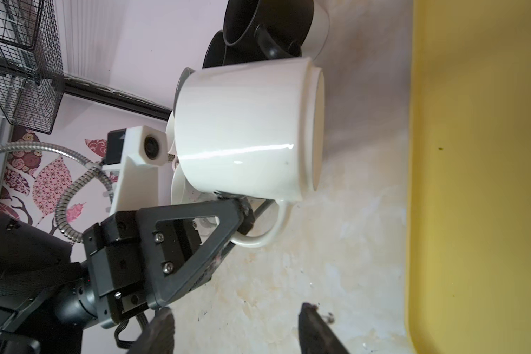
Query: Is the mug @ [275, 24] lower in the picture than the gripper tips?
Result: Nope.
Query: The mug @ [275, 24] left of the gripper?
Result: Nope
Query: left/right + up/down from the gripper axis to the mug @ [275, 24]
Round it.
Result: To line the gripper up with the mug @ [275, 24] in its own frame, it should move 5 cm to the right and 11 cm up.
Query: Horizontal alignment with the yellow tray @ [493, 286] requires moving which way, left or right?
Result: I'd say right.
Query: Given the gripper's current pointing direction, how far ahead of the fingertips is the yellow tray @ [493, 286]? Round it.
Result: 4 cm in the pointing direction.
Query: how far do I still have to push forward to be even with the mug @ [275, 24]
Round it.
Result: I'd say 22 cm.
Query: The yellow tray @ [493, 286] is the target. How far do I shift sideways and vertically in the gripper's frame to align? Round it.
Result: Move the gripper 16 cm to the right and 3 cm down.
